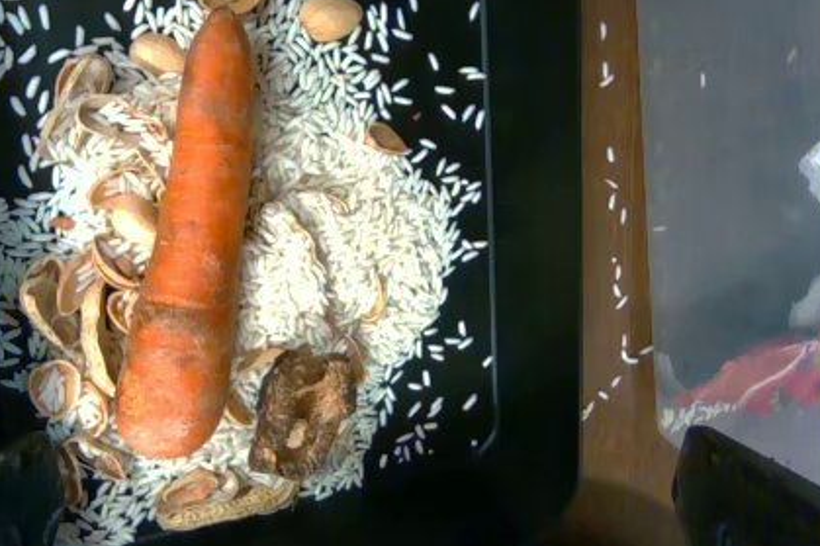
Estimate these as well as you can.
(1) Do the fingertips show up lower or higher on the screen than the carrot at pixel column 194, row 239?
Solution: In the camera image, the fingertips appear lower than the carrot at pixel column 194, row 239.
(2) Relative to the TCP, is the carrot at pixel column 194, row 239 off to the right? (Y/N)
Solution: N
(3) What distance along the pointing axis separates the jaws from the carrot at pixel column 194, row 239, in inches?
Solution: 3.5 inches in the pointing direction.
